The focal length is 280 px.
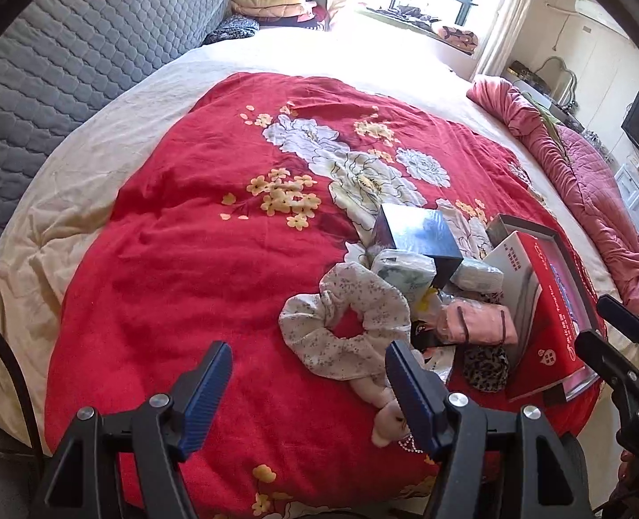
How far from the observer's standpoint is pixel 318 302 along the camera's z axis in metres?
0.232

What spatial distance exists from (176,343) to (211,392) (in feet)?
0.460

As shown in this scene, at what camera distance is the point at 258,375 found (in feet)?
0.671

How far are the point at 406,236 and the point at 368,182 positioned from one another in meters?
0.158

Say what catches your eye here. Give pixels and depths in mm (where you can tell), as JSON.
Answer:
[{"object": "floral scrunchie", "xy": [342, 323], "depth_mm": 237}, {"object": "small pink plush", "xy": [387, 412], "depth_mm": 185}, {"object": "red floral quilt", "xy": [171, 247], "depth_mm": 246}, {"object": "pink duvet", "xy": [582, 184]}]

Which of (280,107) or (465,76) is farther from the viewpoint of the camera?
(465,76)

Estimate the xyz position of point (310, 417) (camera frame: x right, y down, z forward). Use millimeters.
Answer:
(-6, 125, 192)

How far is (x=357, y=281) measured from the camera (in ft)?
0.721

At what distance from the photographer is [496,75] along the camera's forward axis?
2031mm

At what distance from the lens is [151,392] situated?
0.563ft

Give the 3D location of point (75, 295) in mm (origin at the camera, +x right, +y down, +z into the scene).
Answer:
(-227, 30, 178)

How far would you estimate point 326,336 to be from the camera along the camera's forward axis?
0.733ft

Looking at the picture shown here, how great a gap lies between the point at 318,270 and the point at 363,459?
18.4 centimetres

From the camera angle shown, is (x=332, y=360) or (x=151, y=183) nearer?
(x=332, y=360)

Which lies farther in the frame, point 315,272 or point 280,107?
point 280,107

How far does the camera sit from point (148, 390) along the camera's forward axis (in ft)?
0.565

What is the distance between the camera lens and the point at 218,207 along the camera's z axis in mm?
307

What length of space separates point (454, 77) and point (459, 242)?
162.4 centimetres
